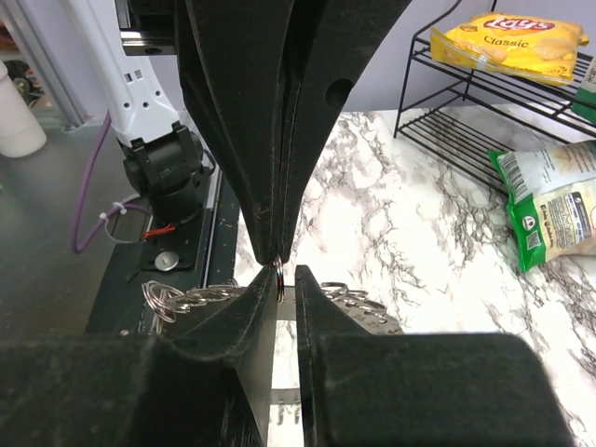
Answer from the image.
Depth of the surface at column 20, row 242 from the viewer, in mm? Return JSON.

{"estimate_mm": 501}

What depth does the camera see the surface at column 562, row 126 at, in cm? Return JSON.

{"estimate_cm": 63.5}

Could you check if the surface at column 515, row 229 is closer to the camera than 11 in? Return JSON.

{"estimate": false}

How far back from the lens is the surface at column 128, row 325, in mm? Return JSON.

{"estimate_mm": 410}

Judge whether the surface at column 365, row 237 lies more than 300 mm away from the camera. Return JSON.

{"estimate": true}

